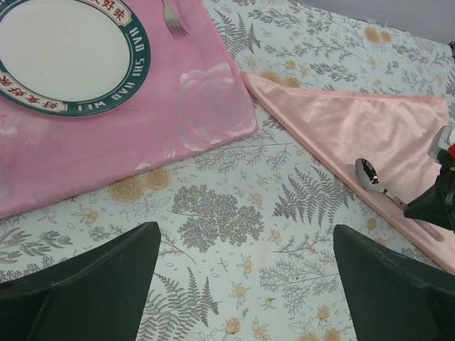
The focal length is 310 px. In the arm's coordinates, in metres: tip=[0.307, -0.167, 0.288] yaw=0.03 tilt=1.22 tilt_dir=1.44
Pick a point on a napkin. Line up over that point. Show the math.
Napkin: pixel (192, 106)
Where the gripper would land: (159, 267)
Error right in the picture ~ 0.022 m
Error up in the picture ~ 0.219 m
Picture right, in the arm's axes = (cos(yaw), sin(yaw)) = (cos(0.03), sin(0.03)) = (1.000, 0.030)
Picture up, in the arm's axes = (-sin(yaw), cos(yaw)) = (-0.030, 1.000)
Move = error right * picture right + error up * picture up = 0.022 * (1.000, 0.030) + 0.219 * (-0.030, 1.000) = (0.015, 0.220) m
Goal = tip + move = (0.307, -0.167) + (0.015, 0.220) = (0.322, 0.053) m
Length of the move = sqrt(0.015**2 + 0.220**2) = 0.221 m
Already lined up (within 0.02 m)? 0.221 >= 0.02, so no
